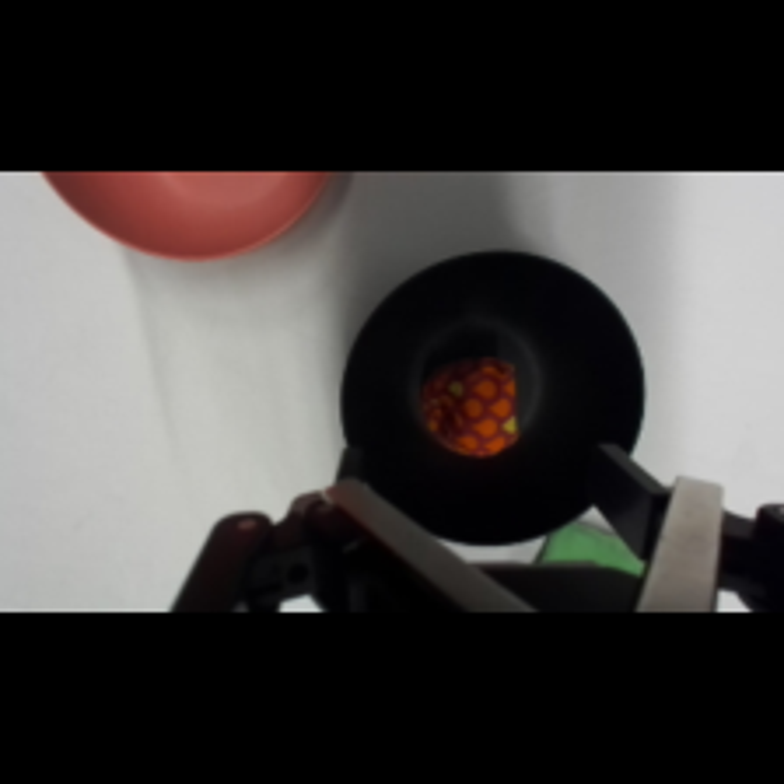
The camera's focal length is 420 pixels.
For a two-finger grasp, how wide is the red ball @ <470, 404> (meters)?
Around 0.063m.
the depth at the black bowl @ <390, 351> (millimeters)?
Around 277mm.
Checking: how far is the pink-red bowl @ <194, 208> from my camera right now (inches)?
Around 11.0in.
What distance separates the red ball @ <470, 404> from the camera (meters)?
Around 0.281m.
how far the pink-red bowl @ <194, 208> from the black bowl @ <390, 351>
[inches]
Around 6.3in.
